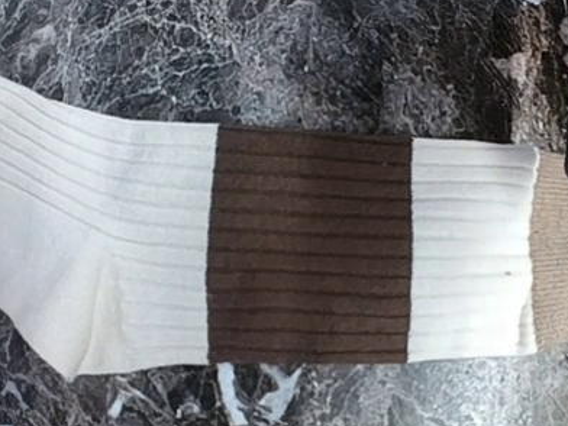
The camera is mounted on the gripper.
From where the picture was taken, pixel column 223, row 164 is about 160 millimeters away.
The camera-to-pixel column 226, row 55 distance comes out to 165 millimeters.
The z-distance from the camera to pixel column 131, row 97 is 164 millimeters.
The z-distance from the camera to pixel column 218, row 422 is 154 millimeters.
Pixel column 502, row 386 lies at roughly 156 millimeters from the camera.
